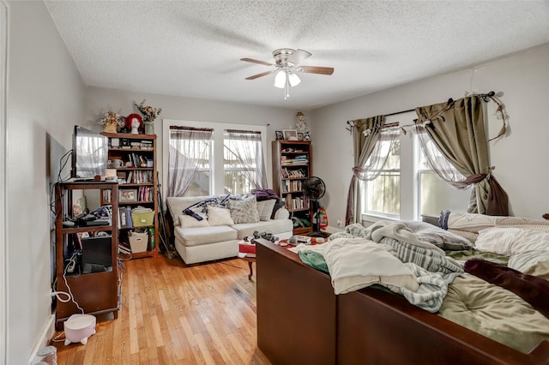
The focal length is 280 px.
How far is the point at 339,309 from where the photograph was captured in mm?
1199

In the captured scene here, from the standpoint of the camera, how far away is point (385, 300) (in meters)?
1.02

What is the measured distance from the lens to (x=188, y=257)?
3.53 meters

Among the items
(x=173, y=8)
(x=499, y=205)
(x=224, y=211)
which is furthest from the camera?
(x=224, y=211)

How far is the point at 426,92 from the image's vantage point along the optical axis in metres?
3.62

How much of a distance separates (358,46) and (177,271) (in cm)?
323

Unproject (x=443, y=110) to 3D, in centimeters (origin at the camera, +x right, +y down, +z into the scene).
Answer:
(205, -88, 338)

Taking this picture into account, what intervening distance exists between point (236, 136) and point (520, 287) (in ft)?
14.3

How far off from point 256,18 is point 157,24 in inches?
31.7

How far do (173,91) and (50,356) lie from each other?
11.3ft

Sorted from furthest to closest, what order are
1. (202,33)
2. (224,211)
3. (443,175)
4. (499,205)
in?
(224,211) > (443,175) > (499,205) > (202,33)

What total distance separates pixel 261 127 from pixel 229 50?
8.03 feet

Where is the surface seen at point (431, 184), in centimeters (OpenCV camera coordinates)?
(210, 3, 370)

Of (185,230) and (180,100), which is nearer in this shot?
(185,230)

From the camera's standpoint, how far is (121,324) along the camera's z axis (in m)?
2.25

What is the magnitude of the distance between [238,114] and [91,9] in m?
3.01

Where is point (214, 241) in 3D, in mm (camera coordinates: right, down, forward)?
(-803, 780, 3682)

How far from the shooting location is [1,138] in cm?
130

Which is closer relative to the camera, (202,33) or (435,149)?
(202,33)

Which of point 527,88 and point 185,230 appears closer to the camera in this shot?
point 527,88

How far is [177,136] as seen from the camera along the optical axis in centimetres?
446

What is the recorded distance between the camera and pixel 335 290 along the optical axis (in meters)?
1.13

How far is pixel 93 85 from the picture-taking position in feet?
12.6
